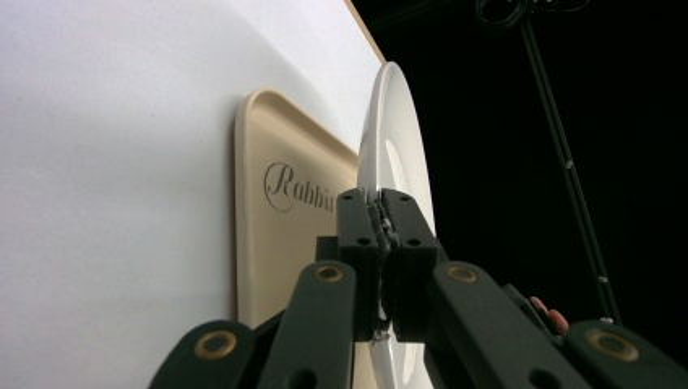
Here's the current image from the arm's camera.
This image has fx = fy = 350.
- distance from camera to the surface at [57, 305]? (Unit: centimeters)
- The surface at [57, 305] sits about 9.6 cm away.
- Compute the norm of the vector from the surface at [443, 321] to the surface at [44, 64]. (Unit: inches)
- Straight line: 5.2 in.
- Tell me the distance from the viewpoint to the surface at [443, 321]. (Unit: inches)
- Maybe 2.6 in.
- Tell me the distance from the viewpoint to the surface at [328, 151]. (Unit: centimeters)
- It's 28.8 cm away.
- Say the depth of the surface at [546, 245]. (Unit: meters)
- 1.310 m or so.
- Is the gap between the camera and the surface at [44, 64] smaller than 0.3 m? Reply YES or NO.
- YES
